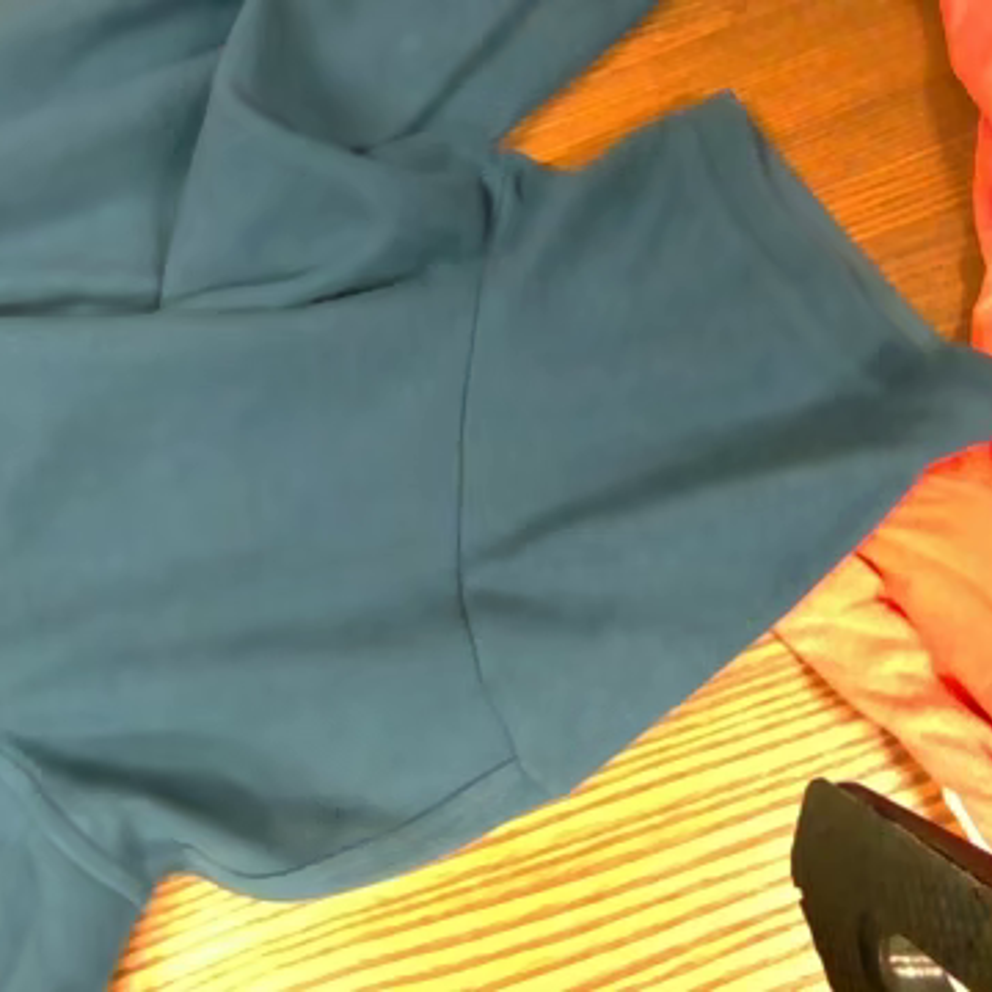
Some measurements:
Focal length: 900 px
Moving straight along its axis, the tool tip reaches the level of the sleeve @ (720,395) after 226mm.
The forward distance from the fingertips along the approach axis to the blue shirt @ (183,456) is 226mm.
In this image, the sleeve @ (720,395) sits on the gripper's right.
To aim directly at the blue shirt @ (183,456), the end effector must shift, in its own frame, down.
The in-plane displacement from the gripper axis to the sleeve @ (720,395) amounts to 115mm to the right and 27mm down.
